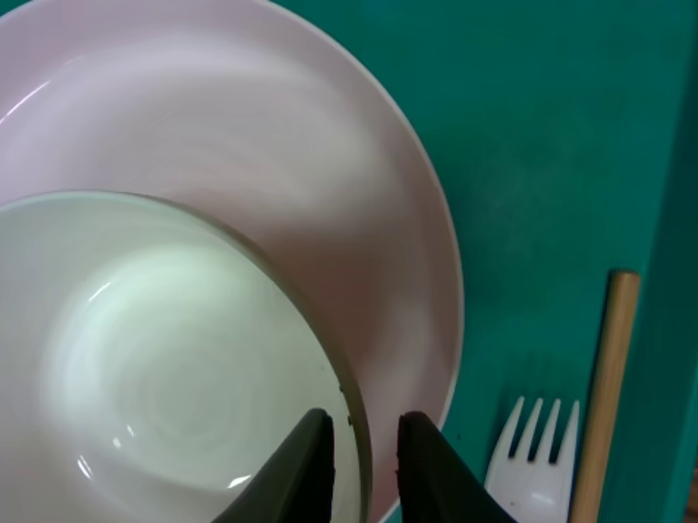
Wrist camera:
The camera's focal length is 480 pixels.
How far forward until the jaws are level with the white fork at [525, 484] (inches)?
approximately 1.1 inches
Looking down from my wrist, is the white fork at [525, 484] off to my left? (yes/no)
no
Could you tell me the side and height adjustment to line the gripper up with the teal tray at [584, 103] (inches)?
right by 2.5 inches, up by 2.2 inches
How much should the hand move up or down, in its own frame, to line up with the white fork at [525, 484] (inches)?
down by 1.8 inches
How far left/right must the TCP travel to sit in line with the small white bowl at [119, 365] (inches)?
left by 3.0 inches
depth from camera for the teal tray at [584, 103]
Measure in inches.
approximately 5.5 inches
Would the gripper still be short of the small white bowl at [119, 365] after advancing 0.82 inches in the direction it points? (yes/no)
yes
